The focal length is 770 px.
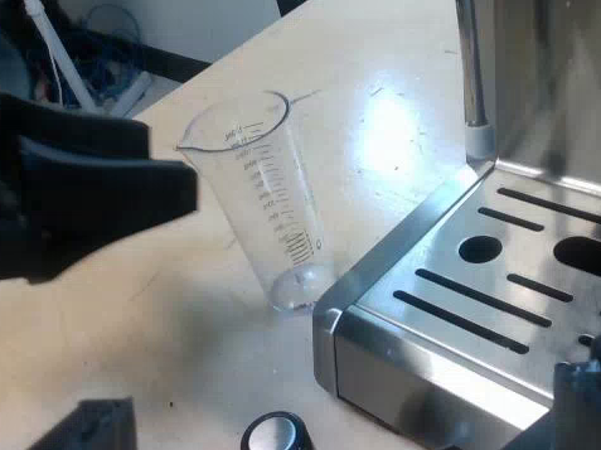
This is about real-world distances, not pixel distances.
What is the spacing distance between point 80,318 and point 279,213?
165 millimetres

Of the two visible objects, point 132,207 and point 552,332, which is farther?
point 132,207

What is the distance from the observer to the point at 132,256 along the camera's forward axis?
50.6cm

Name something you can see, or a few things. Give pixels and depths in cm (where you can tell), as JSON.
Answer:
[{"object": "glass", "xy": [267, 201]}, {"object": "wand", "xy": [468, 49], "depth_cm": 32.4}, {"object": "tray", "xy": [513, 300], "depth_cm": 30.6}, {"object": "table", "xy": [173, 339], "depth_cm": 43.2}]

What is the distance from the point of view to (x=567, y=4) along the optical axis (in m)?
0.304

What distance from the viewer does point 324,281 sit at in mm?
421

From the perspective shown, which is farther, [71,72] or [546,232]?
[71,72]

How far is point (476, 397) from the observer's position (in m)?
0.279

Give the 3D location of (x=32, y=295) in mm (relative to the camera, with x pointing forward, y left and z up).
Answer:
(502, 171, -46)

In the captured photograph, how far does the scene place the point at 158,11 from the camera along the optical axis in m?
2.249

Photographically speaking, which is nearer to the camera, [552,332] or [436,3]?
[552,332]

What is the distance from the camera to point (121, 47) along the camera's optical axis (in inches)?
100.02

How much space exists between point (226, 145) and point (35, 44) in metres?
2.104

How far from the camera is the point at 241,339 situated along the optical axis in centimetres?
41.6

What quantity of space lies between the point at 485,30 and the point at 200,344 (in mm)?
219

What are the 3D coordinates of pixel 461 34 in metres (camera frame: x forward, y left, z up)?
(0.322, -0.067, 0.079)

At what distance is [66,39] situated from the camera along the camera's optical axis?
2.630 meters

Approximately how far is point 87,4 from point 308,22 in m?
1.990
